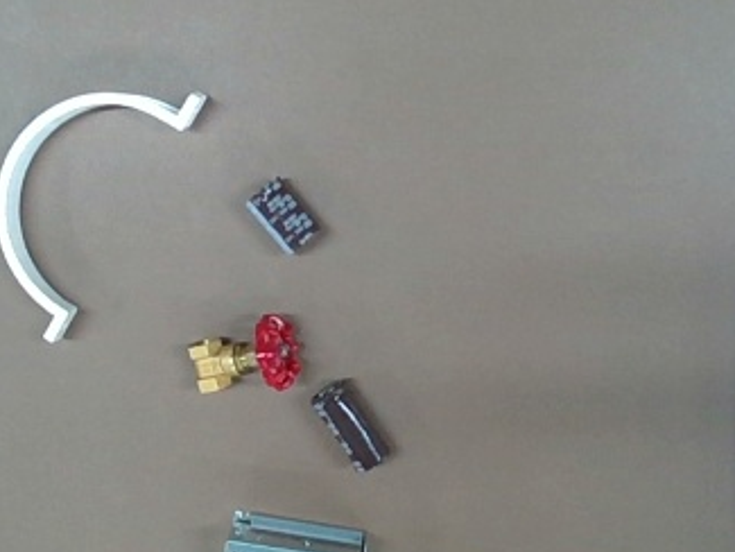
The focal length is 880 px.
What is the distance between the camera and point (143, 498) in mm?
638

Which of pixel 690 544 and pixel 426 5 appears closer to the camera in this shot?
pixel 426 5

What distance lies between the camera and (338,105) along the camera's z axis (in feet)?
1.979

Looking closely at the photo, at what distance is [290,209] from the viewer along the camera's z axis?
58.7cm

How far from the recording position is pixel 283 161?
1.994 ft

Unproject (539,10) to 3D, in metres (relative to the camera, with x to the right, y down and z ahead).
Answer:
(0.115, -0.179, 0.595)

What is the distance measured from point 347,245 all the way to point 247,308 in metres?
0.084

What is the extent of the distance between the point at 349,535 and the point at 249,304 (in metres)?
0.183

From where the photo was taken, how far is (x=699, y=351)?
625mm

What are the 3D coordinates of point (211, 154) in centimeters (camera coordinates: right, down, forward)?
(-10.8, -8.4, 60.7)

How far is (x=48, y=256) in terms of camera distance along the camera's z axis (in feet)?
2.021

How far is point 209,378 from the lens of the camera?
60.4cm

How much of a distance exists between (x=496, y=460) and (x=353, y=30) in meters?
0.319

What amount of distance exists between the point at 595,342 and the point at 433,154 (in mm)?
176

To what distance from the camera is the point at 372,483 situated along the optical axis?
637 millimetres

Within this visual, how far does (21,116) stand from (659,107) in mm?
439

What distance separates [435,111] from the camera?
0.604 m

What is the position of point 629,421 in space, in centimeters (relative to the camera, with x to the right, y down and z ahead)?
(18.8, 10.5, 63.1)

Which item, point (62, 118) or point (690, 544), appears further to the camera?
point (690, 544)

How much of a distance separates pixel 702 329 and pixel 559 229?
12.5 cm
